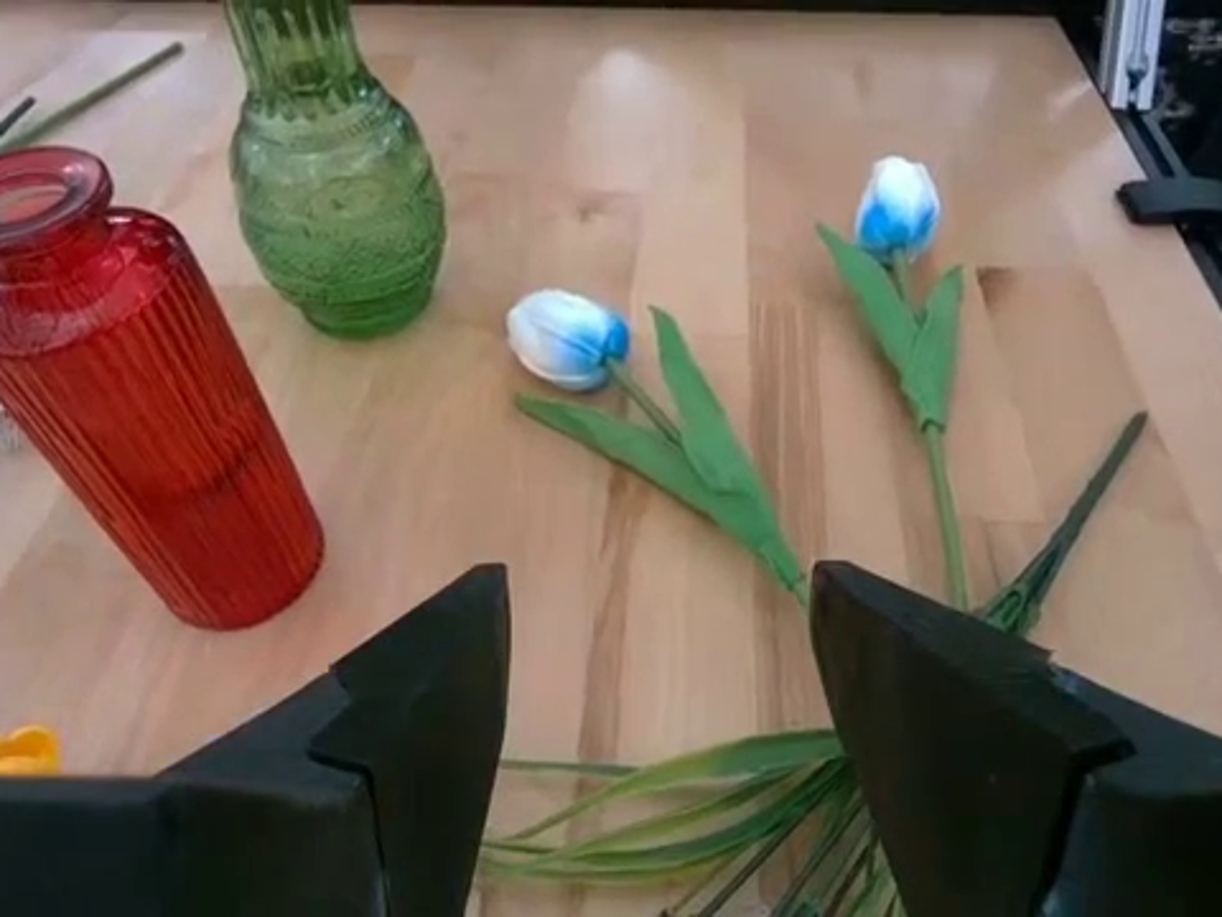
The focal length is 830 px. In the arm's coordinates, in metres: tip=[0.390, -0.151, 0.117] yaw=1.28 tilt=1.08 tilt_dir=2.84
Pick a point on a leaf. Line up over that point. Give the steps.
Leaf: pixel (887, 314)
Where the gripper would land: (614, 875)
Gap right in the picture ≈ 0.105 m
Gap up in the picture ≈ 0.188 m
Picture right, in the arm's axes = (cos(yaw), sin(yaw)) = (cos(1.28), sin(1.28)) = (0.287, 0.958)
Picture up, in the arm's axes = (-sin(yaw), cos(yaw)) = (-0.958, 0.287)
Move = gap right × picture right + gap up × picture up = 0.105 × (0.287, 0.958) + 0.188 × (-0.958, 0.287) = (-0.150, 0.155) m
New position = tip + move = (0.390, -0.151) + (-0.150, 0.155) = (0.240, 0.004) m
Distance to move = √((-0.150)² + 0.155²) = 0.216 m
Lined up already (within 0.02 m)? 0.216 ≥ 0.02, so no
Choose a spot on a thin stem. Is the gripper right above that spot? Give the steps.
Thin stem: pixel (614, 368)
Where the gripper would land: (614, 875)
Gap right in the picture ≈ 0.004 m
Gap up in the picture ≈ 0.167 m
Picture right, in the arm's axes = (cos(yaw), sin(yaw)) = (cos(1.28), sin(1.28)) = (0.287, 0.958)
Picture up, in the arm's axes = (-sin(yaw), cos(yaw)) = (-0.958, 0.287)
Move = gap right × picture right + gap up × picture up = 0.004 × (0.287, 0.958) + 0.167 × (-0.958, 0.287) = (-0.159, 0.052) m
New position = tip + move = (0.390, -0.151) + (-0.159, 0.052) = (0.231, -0.099) m
Distance to move = √((-0.159)² + 0.052²) = 0.167 m
Lined up (within 0.02 m)? 0.167 ≥ 0.02, so no
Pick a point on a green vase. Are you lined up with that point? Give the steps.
Green vase: pixel (337, 192)
Where the gripper would land: (614, 875)
Gap right in the picture ≈ -0.091 m
Gap up in the picture ≈ 0.196 m
Picture right, in the arm's axes = (cos(yaw), sin(yaw)) = (cos(1.28), sin(1.28)) = (0.287, 0.958)
Picture up, in the arm's axes = (-sin(yaw), cos(yaw)) = (-0.958, 0.287)
Move = gap right × picture right + gap up × picture up = -0.091 × (0.287, 0.958) + 0.196 × (-0.958, 0.287) = (-0.214, -0.031) m
New position = tip + move = (0.390, -0.151) + (-0.214, -0.031) = (0.176, -0.182) m
Distance to move = √((-0.214)² + (-0.031)²) = 0.216 m
Lined up (within 0.02 m)? 0.216 ≥ 0.02, so no
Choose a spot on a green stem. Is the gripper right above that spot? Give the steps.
Green stem: pixel (933, 431)
Where the gripper would land: (614, 875)
Gap right in the picture ≈ 0.111 m
Gap up in the picture ≈ 0.138 m
Picture right, in the arm's axes = (cos(yaw), sin(yaw)) = (cos(1.28), sin(1.28)) = (0.287, 0.958)
Picture up, in the arm's axes = (-sin(yaw), cos(yaw)) = (-0.958, 0.287)
Move = gap right × picture right + gap up × picture up = 0.111 × (0.287, 0.958) + 0.138 × (-0.958, 0.287) = (-0.100, 0.146) m
New position = tip + move = (0.390, -0.151) + (-0.100, 0.146) = (0.290, -0.005) m
Distance to move = √((-0.100)² + 0.146²) = 0.177 m
Lined up (within 0.02 m)? 0.177 ≥ 0.02, so no
